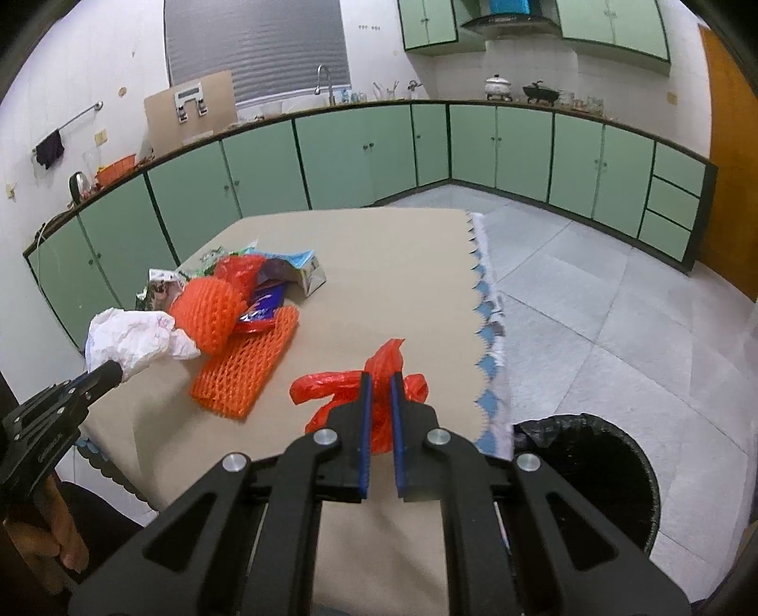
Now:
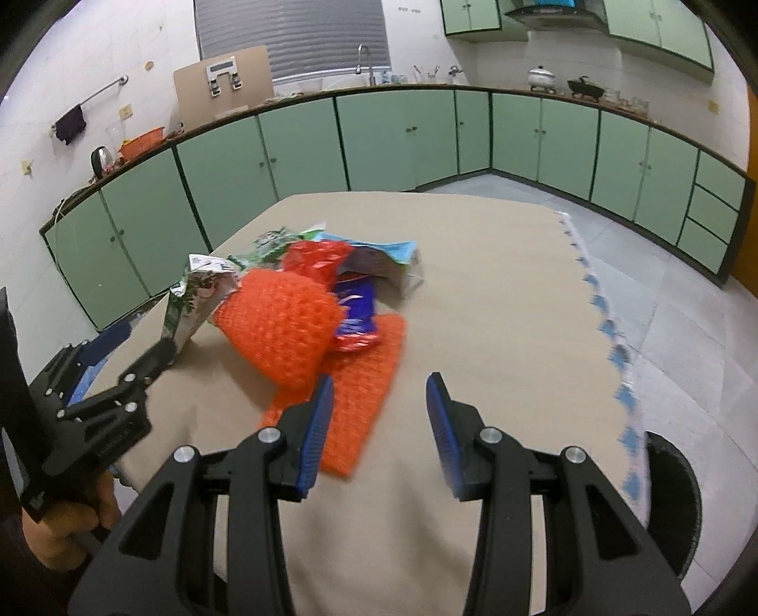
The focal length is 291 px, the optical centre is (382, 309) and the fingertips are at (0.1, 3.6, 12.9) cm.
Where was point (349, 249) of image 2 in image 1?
[263, 260]
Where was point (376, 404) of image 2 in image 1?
[267, 369]
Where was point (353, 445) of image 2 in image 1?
[247, 397]
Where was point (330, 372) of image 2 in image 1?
[238, 347]
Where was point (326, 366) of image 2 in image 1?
[236, 343]
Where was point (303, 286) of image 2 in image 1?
[217, 284]
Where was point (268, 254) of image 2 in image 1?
[207, 268]
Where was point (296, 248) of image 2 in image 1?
[223, 261]
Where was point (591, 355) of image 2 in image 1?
[461, 331]
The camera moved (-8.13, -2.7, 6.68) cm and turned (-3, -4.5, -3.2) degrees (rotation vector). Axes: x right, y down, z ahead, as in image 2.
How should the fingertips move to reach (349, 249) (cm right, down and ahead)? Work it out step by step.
In image 1: (263, 260)
Lens distortion: too large to triangulate
Estimated depth ≈ 25.7 cm
Right of the camera ≈ -3.0 cm
Down from the camera ≈ -5.5 cm
Offset = (right, down, depth) - fingertips = (-3.0, -5.5, 25.7) - (0.1, 3.6, 12.9) = (-3.1, -9.1, 12.8) cm
Would closing now pinch that exact spot? no
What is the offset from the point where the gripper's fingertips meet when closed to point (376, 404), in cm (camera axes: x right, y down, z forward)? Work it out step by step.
In image 1: (267, 369)
Lens distortion: too large to triangulate
Estimated depth ≈ 17.9 cm
Right of the camera ≈ -0.4 cm
Down from the camera ≈ 6.0 cm
Offset = (right, down, depth) - fingertips = (-0.4, 6.0, 17.9) - (0.1, 3.6, 12.9) = (-0.5, 2.4, 5.0) cm
Would closing now pinch that exact spot? no
